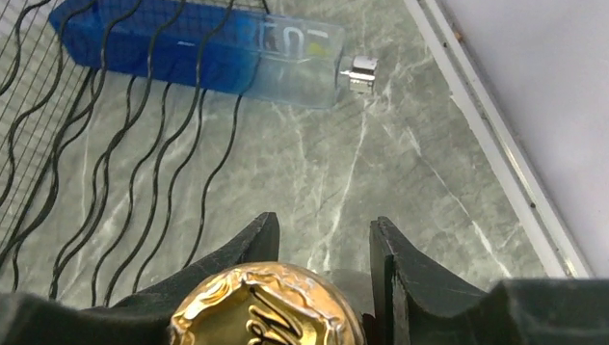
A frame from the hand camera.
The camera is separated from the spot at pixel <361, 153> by 40.9 centimetres.
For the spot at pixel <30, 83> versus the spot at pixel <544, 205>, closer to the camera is the spot at pixel <544, 205>.
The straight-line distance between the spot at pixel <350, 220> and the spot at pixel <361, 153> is 6.7 centimetres.
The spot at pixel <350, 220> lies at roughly 39.0 centimetres from the camera.
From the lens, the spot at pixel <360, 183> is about 39.9 centimetres away.
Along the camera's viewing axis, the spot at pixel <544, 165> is 38.9 centimetres out.
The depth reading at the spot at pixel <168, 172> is 43.0 centimetres.
